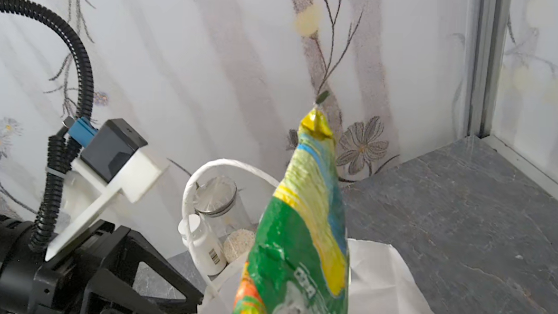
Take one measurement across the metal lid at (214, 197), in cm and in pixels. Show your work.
True size ≈ 6.5 cm
Edges: (210, 216), (220, 175)
Apparent size = √((220 - 210)² + (216 - 175)²) = 42 px
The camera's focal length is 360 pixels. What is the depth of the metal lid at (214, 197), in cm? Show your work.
Distance from the camera = focal length × true size / apparent size = 360 × 6.5 / 42 = 55.7 cm
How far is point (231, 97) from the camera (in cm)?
56.8
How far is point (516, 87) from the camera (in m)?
0.555
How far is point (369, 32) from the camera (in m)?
0.540
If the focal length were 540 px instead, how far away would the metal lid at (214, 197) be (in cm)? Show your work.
Distance from the camera = focal length × true size / apparent size = 540 × 6.5 / 42 = 83.6 cm
